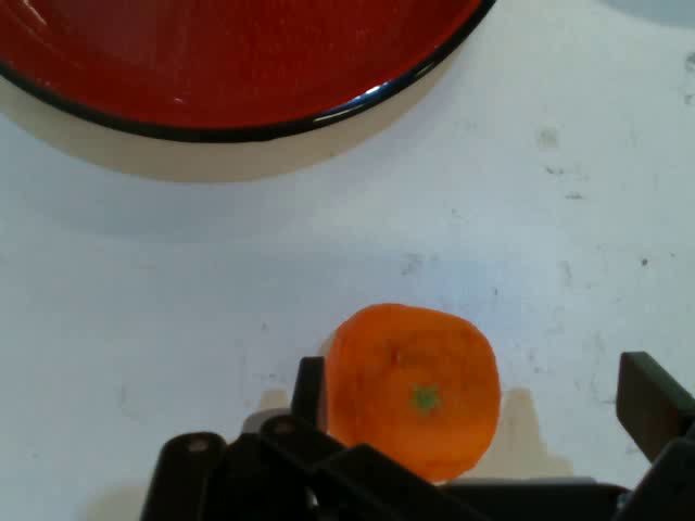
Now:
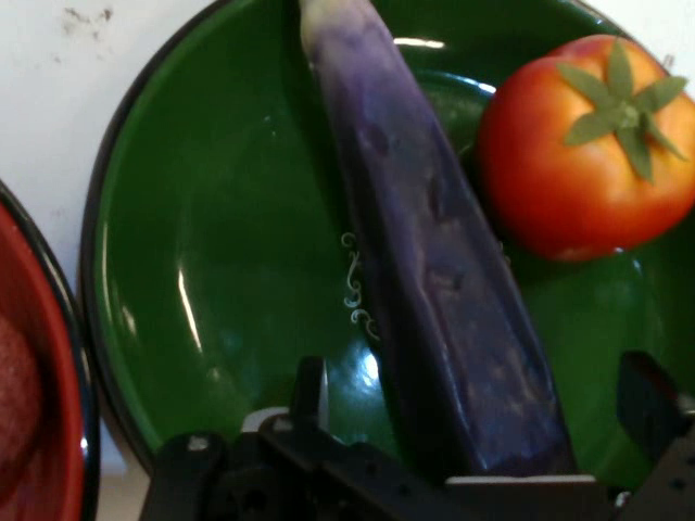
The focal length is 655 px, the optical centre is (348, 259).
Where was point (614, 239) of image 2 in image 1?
out of view
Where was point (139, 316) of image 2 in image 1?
out of view
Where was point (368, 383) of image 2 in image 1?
out of view
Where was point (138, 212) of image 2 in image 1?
out of view
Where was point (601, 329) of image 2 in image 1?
out of view
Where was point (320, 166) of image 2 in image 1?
out of view
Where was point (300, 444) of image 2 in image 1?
on the gripper
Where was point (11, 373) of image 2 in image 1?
out of view
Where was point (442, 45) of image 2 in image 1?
out of view
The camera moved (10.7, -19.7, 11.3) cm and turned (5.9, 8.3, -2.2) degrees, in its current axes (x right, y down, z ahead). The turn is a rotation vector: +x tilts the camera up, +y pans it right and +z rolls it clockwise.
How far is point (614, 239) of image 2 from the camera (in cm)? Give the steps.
Match in image 1: out of view, so can't triangulate
Estimated depth ≈ 20.9 cm
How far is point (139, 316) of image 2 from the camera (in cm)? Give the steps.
Match in image 1: out of view, so can't triangulate
Estimated depth ≈ 19.8 cm
